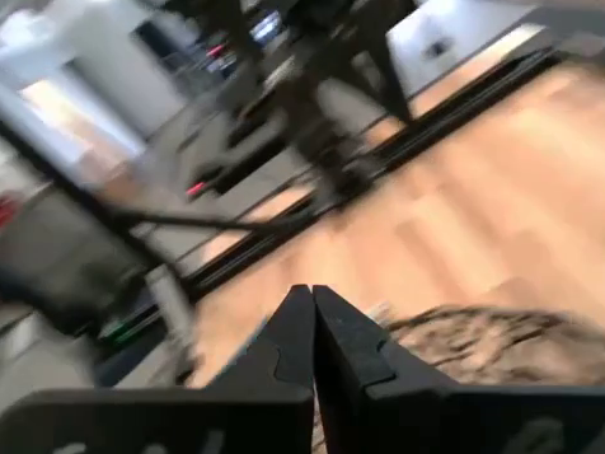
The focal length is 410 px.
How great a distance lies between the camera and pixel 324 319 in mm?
83

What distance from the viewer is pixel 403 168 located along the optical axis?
697 mm

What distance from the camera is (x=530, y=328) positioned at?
1.289ft

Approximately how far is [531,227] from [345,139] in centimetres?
30.9

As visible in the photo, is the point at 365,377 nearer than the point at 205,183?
Yes

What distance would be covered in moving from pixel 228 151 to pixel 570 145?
809mm

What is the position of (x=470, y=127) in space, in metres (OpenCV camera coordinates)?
(0.262, -0.155, 0.665)

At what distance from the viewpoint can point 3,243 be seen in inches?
67.15

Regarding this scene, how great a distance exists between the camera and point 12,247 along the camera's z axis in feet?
5.646

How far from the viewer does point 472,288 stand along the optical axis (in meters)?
0.461

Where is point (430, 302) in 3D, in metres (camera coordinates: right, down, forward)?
(0.145, 0.086, 0.481)

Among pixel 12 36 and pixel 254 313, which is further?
pixel 12 36

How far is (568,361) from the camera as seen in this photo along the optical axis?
1.171 feet

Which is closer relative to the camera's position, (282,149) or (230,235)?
(230,235)

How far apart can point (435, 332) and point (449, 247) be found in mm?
122

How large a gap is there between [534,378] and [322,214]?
44.6 cm

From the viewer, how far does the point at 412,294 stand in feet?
1.650

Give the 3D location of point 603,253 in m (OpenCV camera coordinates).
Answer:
(0.282, 0.025, 0.405)

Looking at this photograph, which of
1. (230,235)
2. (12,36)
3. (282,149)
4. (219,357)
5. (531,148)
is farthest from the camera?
(12,36)

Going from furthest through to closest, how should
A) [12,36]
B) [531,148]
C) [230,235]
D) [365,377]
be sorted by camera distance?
[12,36]
[230,235]
[531,148]
[365,377]

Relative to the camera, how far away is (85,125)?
16.902 ft

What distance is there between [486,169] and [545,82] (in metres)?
0.183

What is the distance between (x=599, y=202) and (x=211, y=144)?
1042 millimetres
